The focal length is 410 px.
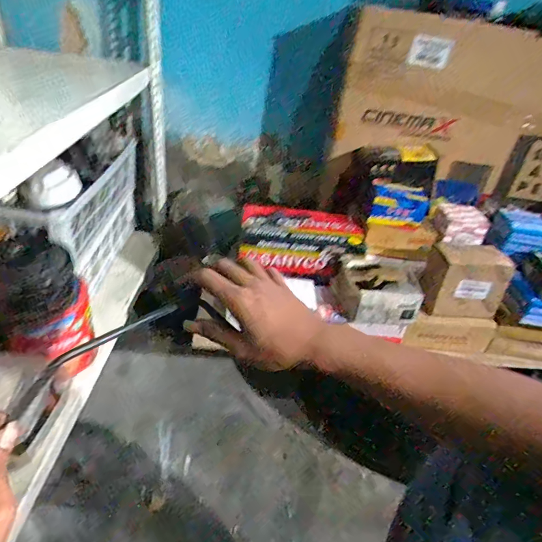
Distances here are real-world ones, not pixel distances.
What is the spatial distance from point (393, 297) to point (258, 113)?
581 mm

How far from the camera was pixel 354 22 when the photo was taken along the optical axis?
31.82 inches

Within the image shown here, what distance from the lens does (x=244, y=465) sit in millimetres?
830

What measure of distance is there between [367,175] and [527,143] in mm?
329

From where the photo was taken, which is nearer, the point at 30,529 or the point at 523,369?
the point at 30,529

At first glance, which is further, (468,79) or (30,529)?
(468,79)

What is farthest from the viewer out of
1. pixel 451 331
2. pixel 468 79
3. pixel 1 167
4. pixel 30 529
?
pixel 468 79

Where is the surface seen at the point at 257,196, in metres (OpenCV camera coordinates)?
(-0.038, -0.213, 1.163)

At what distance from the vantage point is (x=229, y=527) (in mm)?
732

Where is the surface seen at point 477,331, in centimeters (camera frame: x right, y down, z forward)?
(42.5, 12.4, 83.7)

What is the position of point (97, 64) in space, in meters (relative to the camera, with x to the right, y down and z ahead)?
(-0.403, -0.480, 0.946)

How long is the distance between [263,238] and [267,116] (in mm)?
373

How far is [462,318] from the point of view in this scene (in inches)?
32.39

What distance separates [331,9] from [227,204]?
55.6 centimetres

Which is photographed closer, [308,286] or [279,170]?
[308,286]

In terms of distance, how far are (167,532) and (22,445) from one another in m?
0.295

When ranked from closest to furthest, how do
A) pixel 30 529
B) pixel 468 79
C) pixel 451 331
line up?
pixel 30 529, pixel 451 331, pixel 468 79

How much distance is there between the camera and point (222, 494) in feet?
2.533

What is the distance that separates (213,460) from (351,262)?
0.491 metres

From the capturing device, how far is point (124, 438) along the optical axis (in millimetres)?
836

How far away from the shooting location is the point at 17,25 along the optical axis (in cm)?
93.4

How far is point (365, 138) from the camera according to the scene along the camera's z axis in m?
0.959

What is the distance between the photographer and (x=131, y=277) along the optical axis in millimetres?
1035
